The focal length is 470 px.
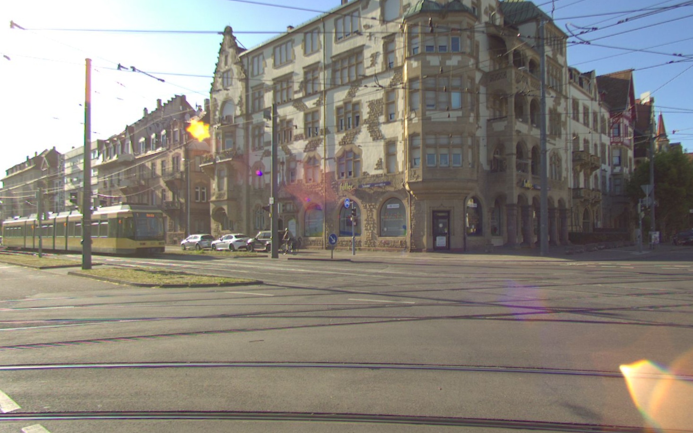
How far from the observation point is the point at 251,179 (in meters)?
45.3

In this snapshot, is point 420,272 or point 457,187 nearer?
point 420,272

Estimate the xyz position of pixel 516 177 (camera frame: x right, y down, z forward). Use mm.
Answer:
(11961, -2647, 32894)

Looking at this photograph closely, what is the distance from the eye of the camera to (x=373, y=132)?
34.4 meters

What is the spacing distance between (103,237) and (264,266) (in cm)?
1810

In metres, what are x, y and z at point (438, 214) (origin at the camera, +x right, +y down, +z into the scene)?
(6.14, -0.11, 31.35)

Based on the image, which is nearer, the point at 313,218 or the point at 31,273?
the point at 31,273

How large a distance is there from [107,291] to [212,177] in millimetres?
39395

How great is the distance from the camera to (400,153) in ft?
107

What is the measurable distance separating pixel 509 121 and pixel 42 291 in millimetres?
29494

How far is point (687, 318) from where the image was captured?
7.24m

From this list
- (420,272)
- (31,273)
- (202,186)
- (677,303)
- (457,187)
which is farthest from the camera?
(202,186)

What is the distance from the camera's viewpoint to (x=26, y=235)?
4679 cm

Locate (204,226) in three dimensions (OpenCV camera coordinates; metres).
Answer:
(-16.72, 1.12, 56.08)

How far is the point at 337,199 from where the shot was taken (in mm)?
36839

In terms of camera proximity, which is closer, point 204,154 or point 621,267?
point 621,267

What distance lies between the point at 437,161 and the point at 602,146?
35688 millimetres

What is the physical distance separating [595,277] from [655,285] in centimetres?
204

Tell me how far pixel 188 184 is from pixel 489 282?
4747 cm

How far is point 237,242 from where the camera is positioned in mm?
39324

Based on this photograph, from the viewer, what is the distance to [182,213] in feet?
179

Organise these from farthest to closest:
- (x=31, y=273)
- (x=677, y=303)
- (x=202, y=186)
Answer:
(x=202, y=186) > (x=31, y=273) > (x=677, y=303)

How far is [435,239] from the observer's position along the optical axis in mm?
31339
